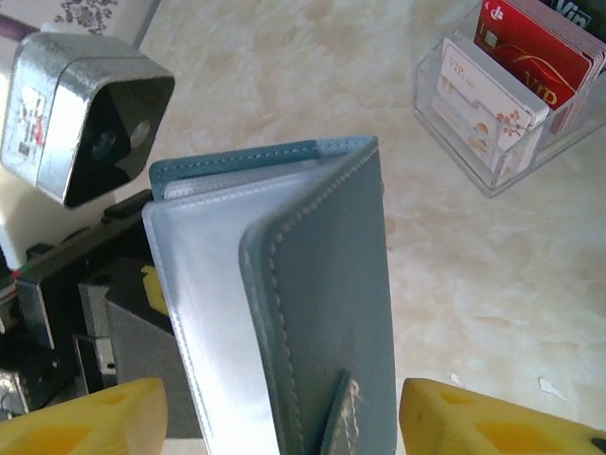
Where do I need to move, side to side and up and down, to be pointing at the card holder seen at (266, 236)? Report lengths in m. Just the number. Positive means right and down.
-0.003, -0.049
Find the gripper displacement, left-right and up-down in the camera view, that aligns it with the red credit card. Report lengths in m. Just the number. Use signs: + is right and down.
0.160, -0.071
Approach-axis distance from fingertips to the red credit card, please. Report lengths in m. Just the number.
0.199
